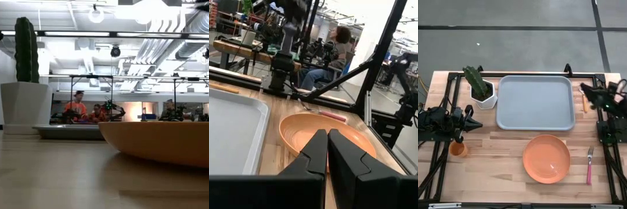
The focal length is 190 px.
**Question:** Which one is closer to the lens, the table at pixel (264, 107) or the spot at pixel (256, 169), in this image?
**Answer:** In the depth comparison of the table at pixel (264, 107) and the spot at pixel (256, 169), the closer one is the spot at pixel (256, 169).

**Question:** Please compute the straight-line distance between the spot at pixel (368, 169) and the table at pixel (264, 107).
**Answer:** The straight-line distance between the spot at pixel (368, 169) and the table at pixel (264, 107) is 53.6 centimeters.

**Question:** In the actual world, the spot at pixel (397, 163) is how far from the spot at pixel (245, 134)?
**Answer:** The 3D distance between the spot at pixel (397, 163) and the spot at pixel (245, 134) comes to 40.3 centimeters.

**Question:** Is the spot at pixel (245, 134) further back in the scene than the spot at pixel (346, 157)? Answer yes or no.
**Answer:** yes

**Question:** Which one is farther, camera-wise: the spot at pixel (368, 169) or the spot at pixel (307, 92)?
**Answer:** When the spot at pixel (368, 169) and the spot at pixel (307, 92) are compared by camera distance, the farther is the spot at pixel (307, 92).

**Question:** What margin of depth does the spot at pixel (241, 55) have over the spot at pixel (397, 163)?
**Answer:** The extra depth of the spot at pixel (241, 55) over the spot at pixel (397, 163) is 118.8 centimeters.

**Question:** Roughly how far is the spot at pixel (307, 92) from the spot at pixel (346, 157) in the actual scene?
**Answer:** The estimated distance from the spot at pixel (346, 157) to the spot at pixel (307, 92) is 76.2 centimeters.

